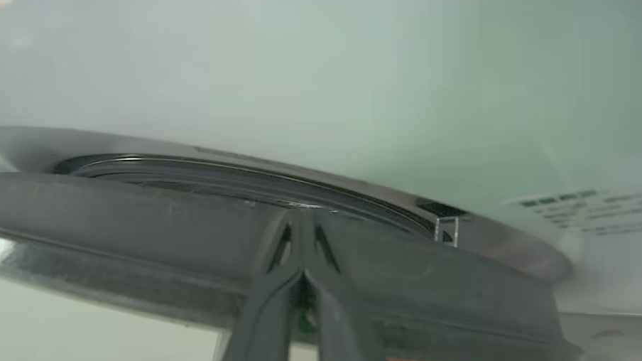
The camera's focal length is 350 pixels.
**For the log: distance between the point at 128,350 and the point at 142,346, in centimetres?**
about 1.7 centimetres

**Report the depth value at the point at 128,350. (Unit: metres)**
about 0.445 metres

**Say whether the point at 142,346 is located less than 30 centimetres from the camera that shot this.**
no

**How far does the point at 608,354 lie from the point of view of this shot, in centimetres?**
about 47.3 centimetres

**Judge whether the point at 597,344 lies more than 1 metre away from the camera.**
no

